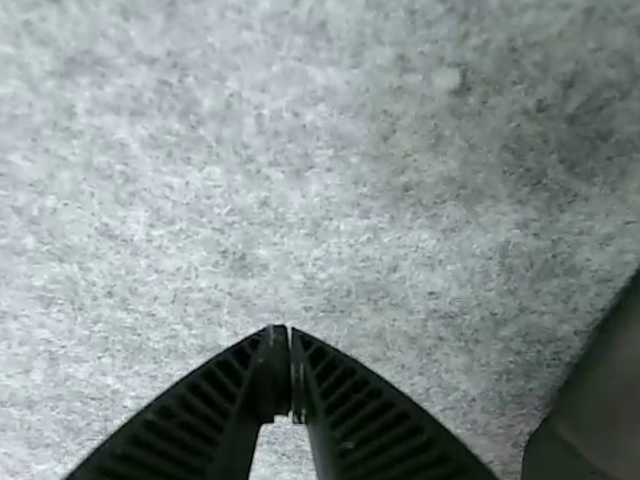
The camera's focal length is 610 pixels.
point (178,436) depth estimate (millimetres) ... 93
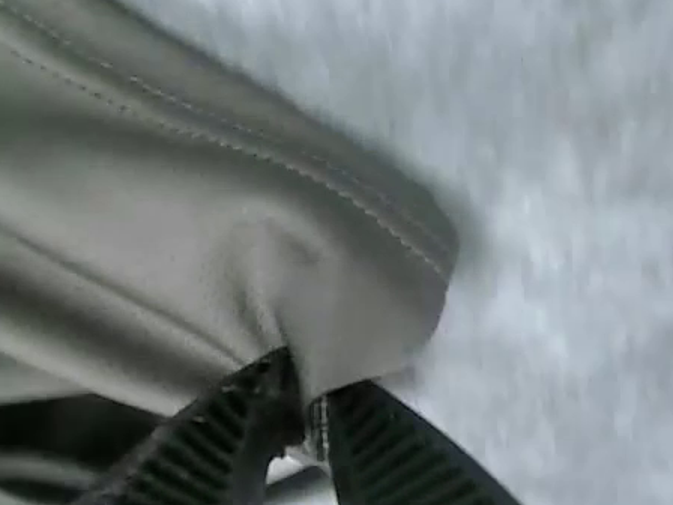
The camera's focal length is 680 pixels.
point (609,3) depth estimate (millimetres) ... 127
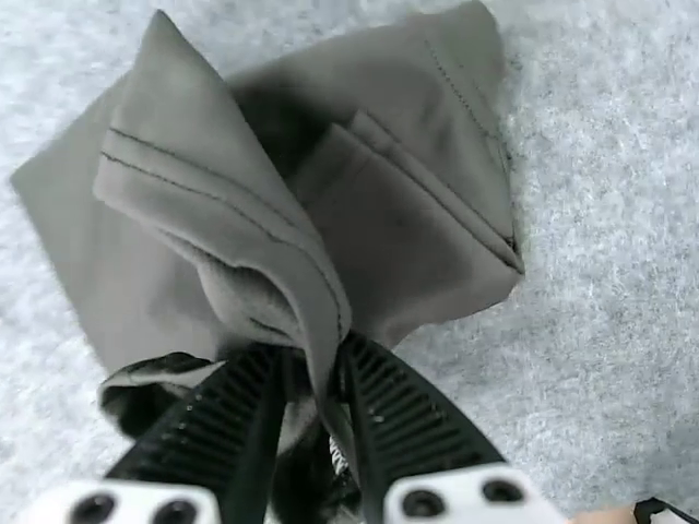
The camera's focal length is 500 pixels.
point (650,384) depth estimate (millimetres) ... 228
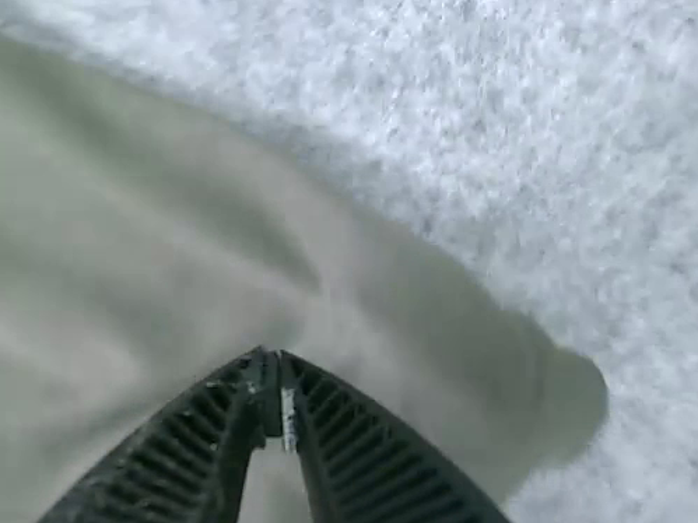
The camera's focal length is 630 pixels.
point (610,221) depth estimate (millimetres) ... 162
